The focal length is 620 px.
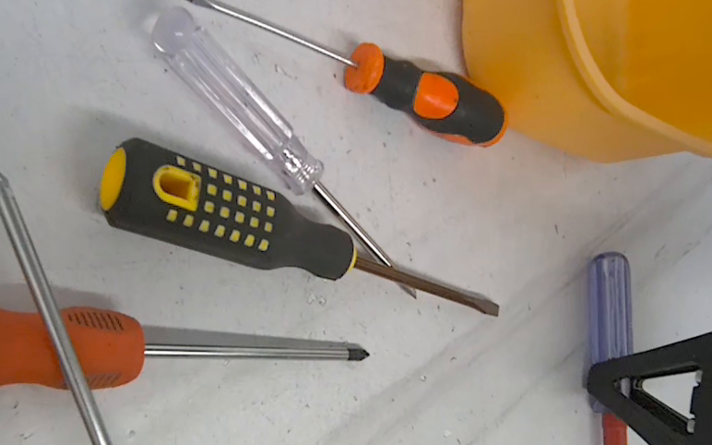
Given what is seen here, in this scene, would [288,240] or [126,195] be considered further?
[288,240]

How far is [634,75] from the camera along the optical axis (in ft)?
1.282

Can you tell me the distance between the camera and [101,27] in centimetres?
20.3

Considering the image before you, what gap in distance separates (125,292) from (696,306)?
1.279 feet

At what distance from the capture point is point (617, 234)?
1.274 feet

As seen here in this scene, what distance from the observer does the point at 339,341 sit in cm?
24.7

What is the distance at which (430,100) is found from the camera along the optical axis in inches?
10.58

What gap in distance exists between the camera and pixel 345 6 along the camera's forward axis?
0.894 ft

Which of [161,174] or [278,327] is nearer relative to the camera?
[161,174]

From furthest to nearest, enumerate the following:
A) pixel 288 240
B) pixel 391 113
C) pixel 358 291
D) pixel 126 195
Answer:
1. pixel 391 113
2. pixel 358 291
3. pixel 288 240
4. pixel 126 195

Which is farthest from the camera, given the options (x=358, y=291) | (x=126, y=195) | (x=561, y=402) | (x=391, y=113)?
(x=561, y=402)

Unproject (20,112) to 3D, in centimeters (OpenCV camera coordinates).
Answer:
(-10.1, -3.1, 18.2)

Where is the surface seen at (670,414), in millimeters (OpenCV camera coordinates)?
(143, 84, 296)

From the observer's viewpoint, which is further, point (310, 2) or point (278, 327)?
point (310, 2)

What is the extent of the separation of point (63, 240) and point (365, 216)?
0.405 ft

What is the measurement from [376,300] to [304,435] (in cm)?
6.2

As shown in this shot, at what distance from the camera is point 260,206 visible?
7.98 inches

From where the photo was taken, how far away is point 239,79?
225mm

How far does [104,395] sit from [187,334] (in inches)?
1.32

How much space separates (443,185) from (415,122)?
3.3 cm

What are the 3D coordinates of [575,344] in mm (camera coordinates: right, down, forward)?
(118, 64, 348)

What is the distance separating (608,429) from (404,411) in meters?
0.132

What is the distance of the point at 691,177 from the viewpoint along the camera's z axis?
456 mm
